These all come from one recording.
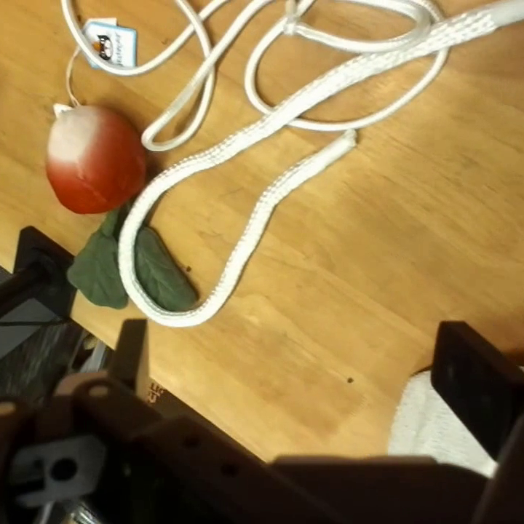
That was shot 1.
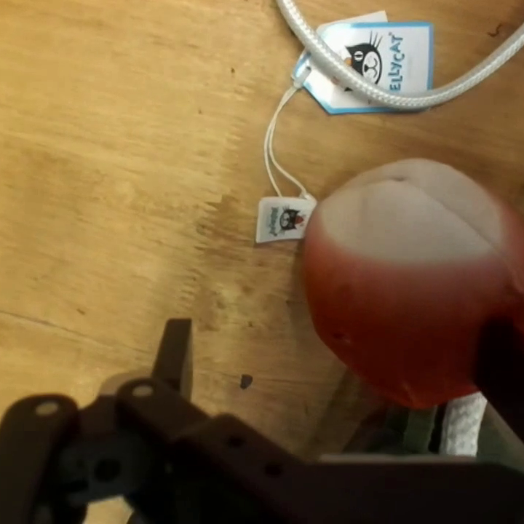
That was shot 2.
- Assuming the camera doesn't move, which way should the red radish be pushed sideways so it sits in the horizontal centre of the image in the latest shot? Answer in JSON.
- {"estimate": "left"}
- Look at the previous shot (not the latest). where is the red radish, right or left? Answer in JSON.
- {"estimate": "left"}
